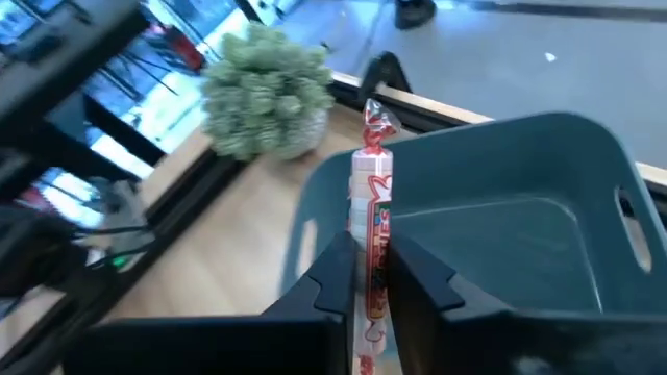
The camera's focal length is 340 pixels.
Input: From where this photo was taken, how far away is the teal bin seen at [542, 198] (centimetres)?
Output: 25.5 centimetres
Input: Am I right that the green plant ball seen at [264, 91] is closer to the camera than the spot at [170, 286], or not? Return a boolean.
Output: true
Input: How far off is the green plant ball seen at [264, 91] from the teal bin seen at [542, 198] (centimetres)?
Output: 25.0 centimetres
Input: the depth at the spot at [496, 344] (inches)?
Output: 1.7 inches
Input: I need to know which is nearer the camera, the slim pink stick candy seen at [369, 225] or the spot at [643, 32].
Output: the slim pink stick candy seen at [369, 225]
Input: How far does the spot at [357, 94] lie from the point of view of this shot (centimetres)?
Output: 38.8 centimetres
